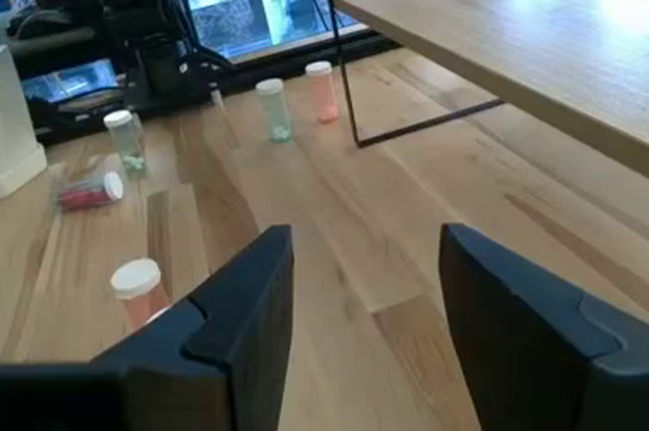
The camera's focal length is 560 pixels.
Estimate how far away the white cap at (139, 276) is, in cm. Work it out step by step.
Actual span ≈ 2.6 cm
Endpoints: (112, 288), (159, 269)
Span in pixels = √((159 - 112)² + (288 - 269)²) = 51 px
Depth = focal length · actual span / span in pixels = 560 · 2.6 / 51 = 28.5 cm
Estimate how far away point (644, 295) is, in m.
0.307
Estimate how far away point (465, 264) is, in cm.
9.0
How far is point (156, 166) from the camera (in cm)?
58.3
